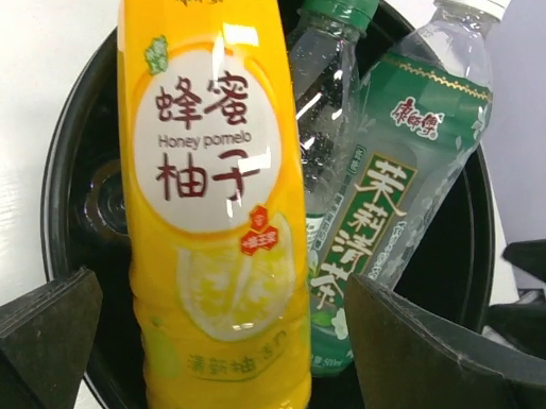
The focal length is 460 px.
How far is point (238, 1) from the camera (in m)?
0.129
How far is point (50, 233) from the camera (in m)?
0.151
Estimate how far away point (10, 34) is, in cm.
39.3
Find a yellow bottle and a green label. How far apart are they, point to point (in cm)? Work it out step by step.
Yellow bottle: pixel (209, 143), depth ~ 13.4 cm
Green label: pixel (428, 102), depth ~ 20.3 cm
Difference across the image ~ 9.8 cm
Depth difference = 20.3 - 13.4 = 6.9 cm
Distance = sqrt(difference across the image**2 + depth difference**2) = sqrt(9.8**2 + 6.9**2) = 12.0 cm
